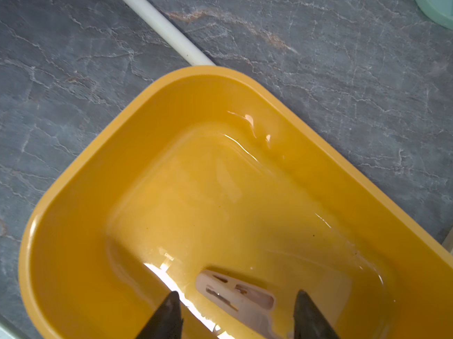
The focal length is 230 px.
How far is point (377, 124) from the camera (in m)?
0.215
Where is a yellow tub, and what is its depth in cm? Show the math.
Position in the image: (81, 194)
Edges: (26, 226), (420, 226)
Span in the image = 420 - 26 = 394 px
True span ≈ 20.9 cm
Distance from the camera = focal length · true span / span in the image = 230 · 20.9 / 394 = 12.2 cm
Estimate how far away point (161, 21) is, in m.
0.190
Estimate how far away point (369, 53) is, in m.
0.225
